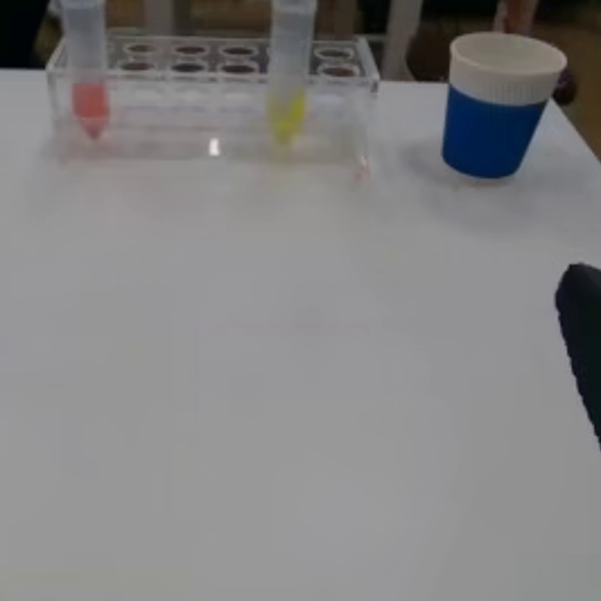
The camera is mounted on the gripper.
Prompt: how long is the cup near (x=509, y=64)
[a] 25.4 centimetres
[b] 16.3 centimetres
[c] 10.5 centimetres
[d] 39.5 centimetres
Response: c

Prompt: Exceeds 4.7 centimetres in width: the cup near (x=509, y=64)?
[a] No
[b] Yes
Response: b

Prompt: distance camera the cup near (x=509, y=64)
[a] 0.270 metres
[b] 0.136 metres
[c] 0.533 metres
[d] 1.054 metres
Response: c

